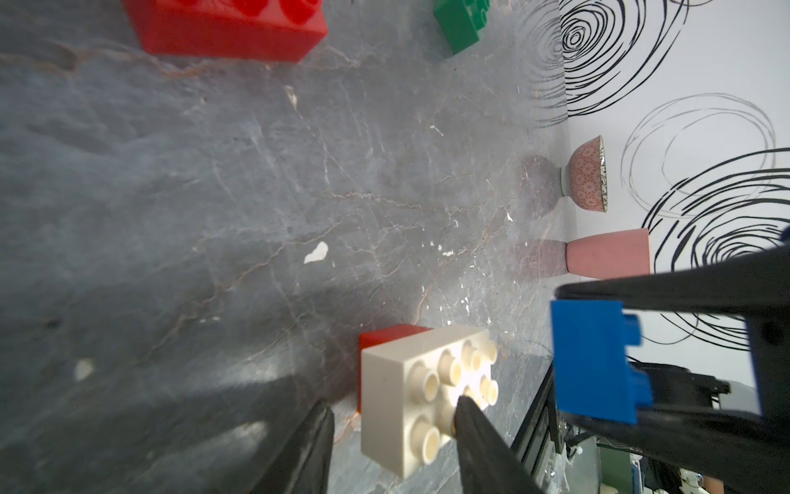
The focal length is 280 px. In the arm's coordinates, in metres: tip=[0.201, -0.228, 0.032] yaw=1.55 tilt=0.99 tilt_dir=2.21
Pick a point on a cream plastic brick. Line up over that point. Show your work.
Cream plastic brick: pixel (407, 384)
Going straight down, the gripper lands at: (391, 406)
Error right in the picture ≈ -0.007 m (measured parallel to the ground, though from here the point appears right of the landing spot)
Error up in the picture ≈ 0.012 m
Picture right, in the arm's axes = (cos(yaw), sin(yaw)) = (cos(1.55), sin(1.55)) = (0.021, 1.000)
Picture up, in the arm's axes = (-sin(yaw), cos(yaw)) = (-1.000, 0.021)
Move = error right * picture right + error up * picture up = -0.007 * (0.021, 1.000) + 0.012 * (-1.000, 0.021) = (-0.012, -0.007) m
New position = tip + move = (0.201, -0.228) + (-0.012, -0.007) = (0.189, -0.235) m
Distance to move = sqrt((-0.012)^2 + (-0.007)^2) = 0.014 m
Lined up before moving (within 0.02 m)? 0.014 < 0.02, so yes
